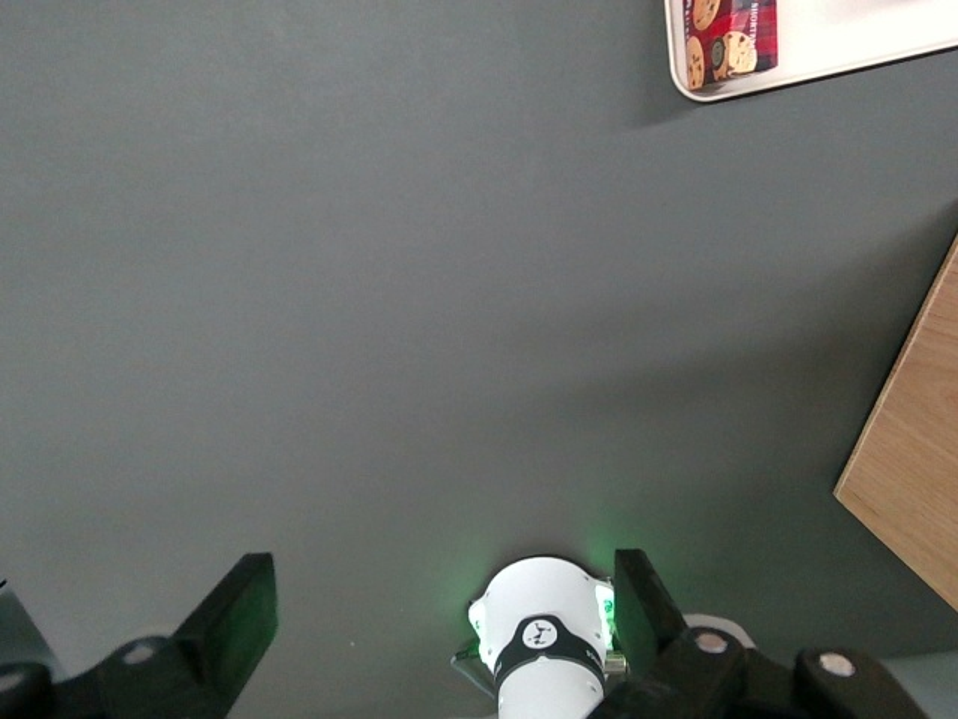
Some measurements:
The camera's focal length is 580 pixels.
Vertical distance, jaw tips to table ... 45.5 cm
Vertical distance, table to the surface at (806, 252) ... 0.0 cm
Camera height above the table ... 58.8 cm
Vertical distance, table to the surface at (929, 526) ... 13.9 cm
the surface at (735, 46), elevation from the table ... 7.7 cm
